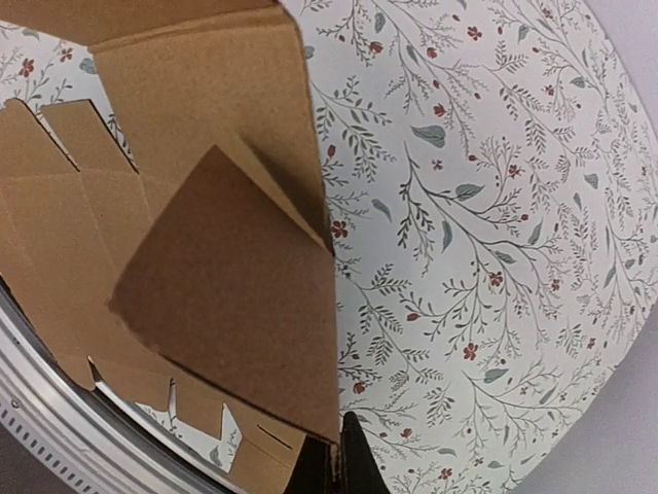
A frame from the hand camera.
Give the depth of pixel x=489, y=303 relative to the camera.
about 31.5cm
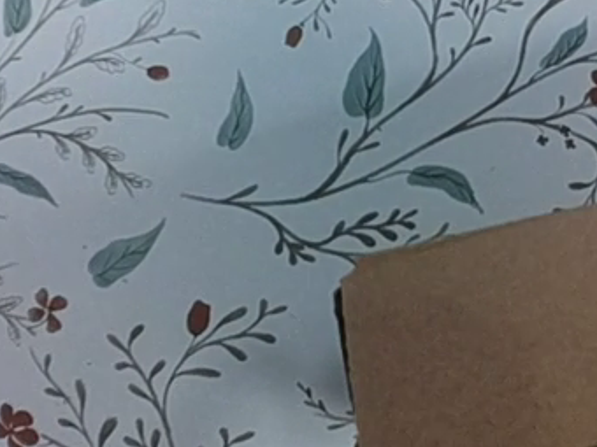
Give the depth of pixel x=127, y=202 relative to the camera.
about 19.8cm
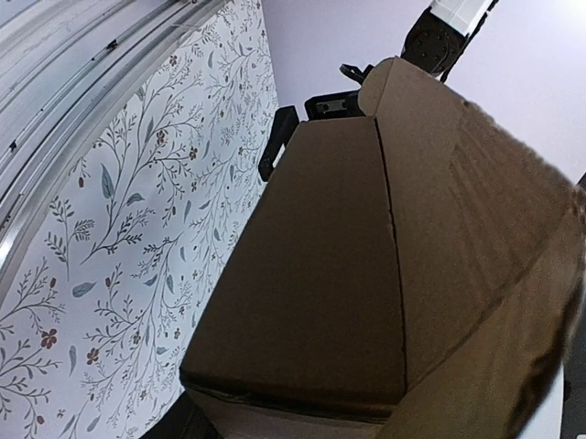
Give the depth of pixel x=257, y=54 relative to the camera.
about 54.7cm
